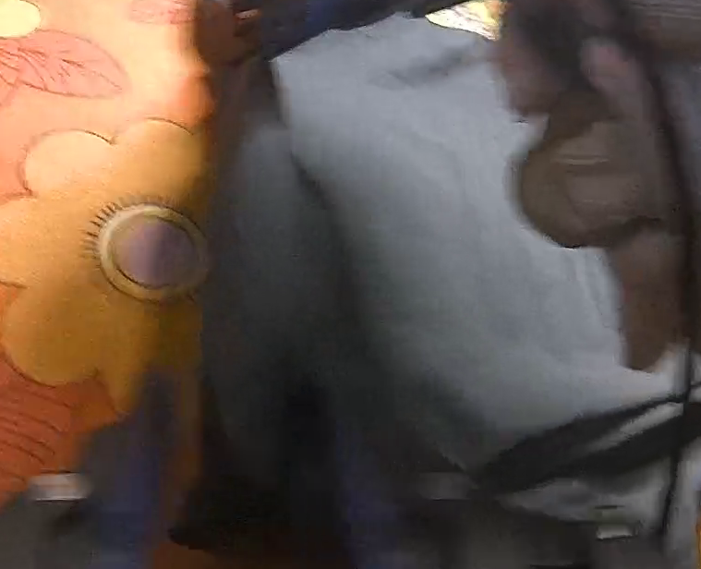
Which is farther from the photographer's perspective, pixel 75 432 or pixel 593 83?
pixel 75 432

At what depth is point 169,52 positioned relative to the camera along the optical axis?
0.202m

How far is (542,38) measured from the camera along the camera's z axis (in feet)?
0.331

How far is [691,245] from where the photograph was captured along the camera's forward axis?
91 millimetres

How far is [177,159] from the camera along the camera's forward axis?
0.177m

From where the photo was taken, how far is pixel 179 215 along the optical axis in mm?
166

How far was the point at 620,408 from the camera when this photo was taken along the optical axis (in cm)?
15.5

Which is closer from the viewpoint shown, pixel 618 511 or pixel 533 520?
pixel 533 520

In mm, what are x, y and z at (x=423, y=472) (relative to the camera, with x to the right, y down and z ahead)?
(12, 29, 85)

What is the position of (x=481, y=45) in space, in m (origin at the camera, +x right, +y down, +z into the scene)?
(0.066, -0.111, 0.249)

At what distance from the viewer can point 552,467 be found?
139mm

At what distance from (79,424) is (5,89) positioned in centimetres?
12.1

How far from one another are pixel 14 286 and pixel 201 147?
80 mm

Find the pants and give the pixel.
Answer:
[409,248]

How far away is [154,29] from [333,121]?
9.9 cm

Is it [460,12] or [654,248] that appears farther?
[460,12]

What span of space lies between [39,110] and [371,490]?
161 mm

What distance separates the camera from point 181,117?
7.34 inches
